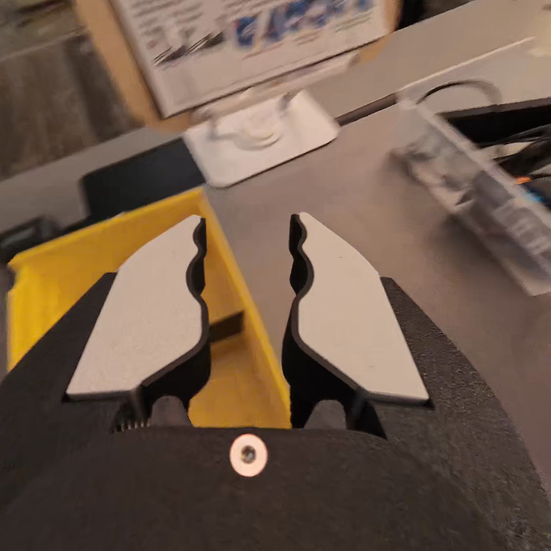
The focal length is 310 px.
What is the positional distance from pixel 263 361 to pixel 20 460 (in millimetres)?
246

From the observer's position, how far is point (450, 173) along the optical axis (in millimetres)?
387

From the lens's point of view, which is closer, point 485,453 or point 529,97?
point 485,453

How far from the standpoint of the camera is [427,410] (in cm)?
6.6

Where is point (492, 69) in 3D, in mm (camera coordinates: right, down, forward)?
(298, -287, 418)

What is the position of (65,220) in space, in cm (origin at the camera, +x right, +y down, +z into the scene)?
(-32.1, -8.6, 44.1)

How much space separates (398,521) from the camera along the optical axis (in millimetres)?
49

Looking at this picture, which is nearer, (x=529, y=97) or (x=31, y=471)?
(x=31, y=471)

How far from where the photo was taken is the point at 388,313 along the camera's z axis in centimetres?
8.5

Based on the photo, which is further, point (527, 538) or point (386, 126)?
point (386, 126)

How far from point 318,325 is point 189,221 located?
65 mm

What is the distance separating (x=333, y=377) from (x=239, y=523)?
3.1 cm

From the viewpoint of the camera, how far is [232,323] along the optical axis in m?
0.32

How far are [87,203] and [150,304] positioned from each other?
47.0 centimetres

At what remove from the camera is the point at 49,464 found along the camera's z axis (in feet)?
0.17

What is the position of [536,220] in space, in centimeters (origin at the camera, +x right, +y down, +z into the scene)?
(25.0, -5.6, 31.4)

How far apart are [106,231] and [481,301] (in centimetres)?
43.2

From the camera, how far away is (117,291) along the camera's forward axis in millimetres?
84

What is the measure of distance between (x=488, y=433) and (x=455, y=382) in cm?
1.0

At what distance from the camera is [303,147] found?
1.564 ft

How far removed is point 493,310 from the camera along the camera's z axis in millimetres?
378
